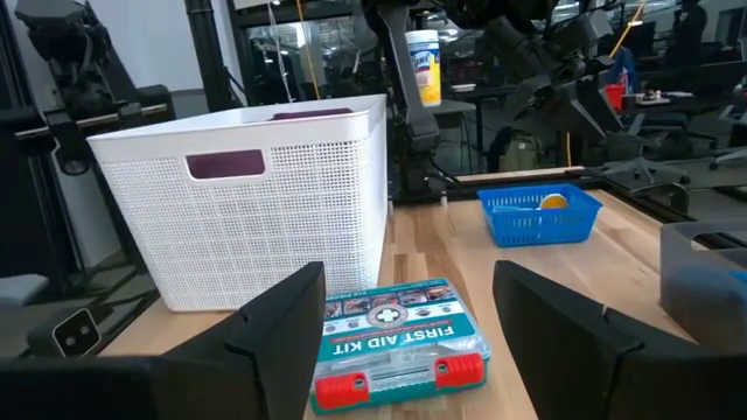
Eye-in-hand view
Lateral shift needed to align the end effector with the white basket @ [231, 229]?
(A) left: 173 millimetres (B) right: 173 millimetres
Answer: (A) left: 173 millimetres
Teleop check — nudging the hand 100 millimetres forward, would it still be short of the white basket?
(A) No (B) Yes
Answer: (B) Yes
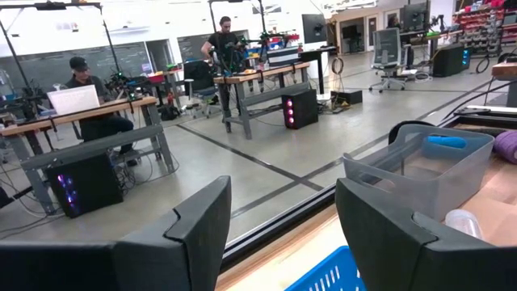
Lateral shift needed to align the end effector with the small blue basket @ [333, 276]?
(A) left: 57 millimetres (B) right: 57 millimetres
Answer: (B) right: 57 millimetres
Teleop check — nudging the hand 37 millimetres forward, would it still be short of the small blue basket?
(A) No (B) Yes
Answer: (B) Yes
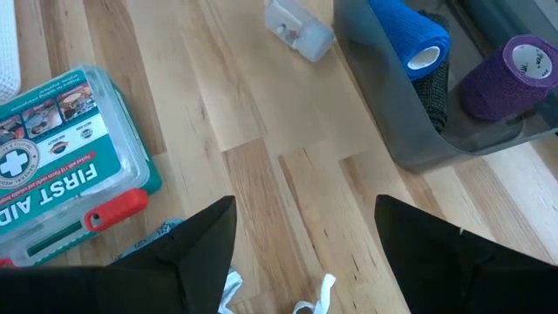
Lateral shift needed to align the end effector with the grey bin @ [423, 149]?
(A) left: 81 millimetres (B) right: 81 millimetres
Answer: (B) right: 81 millimetres
Teleop check — nudging the hand 48 millimetres forward, would it still be short of the grey bin?
(A) Yes (B) No
Answer: (A) Yes
